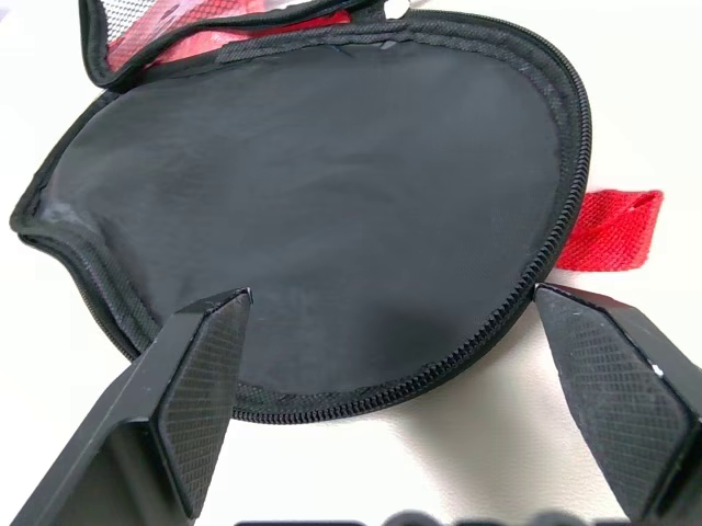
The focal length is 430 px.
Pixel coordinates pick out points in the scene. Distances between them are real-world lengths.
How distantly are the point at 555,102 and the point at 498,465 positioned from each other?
11.7 cm

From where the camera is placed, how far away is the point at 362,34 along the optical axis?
200 mm

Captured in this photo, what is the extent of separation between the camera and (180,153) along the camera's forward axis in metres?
0.21

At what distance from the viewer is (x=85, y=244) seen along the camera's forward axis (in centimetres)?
19.4

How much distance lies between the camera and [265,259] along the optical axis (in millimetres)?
151

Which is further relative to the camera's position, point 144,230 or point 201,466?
point 144,230

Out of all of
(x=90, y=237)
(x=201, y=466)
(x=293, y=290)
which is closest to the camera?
(x=201, y=466)

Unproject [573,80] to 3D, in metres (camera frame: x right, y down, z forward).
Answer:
(0.076, -0.061, 0.144)

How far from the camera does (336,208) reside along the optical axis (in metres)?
0.15

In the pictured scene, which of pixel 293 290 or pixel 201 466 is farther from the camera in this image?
pixel 293 290

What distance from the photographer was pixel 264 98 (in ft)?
0.67

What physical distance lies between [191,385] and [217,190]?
12.3cm

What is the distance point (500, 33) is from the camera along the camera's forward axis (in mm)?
164

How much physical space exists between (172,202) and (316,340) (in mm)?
94

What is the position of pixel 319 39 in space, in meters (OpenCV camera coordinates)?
(-0.013, -0.108, 0.209)

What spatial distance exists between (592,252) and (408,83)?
0.10m

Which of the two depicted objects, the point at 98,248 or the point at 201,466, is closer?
the point at 201,466

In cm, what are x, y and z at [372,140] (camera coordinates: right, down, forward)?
(1.0, -4.5, 15.9)

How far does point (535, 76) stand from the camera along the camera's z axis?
0.502ft

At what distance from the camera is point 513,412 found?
0.386ft

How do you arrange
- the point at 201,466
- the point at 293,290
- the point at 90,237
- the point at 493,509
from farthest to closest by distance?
the point at 90,237 > the point at 293,290 > the point at 493,509 > the point at 201,466

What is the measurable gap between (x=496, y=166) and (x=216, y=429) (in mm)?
117

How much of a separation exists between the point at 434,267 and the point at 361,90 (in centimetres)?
9.1
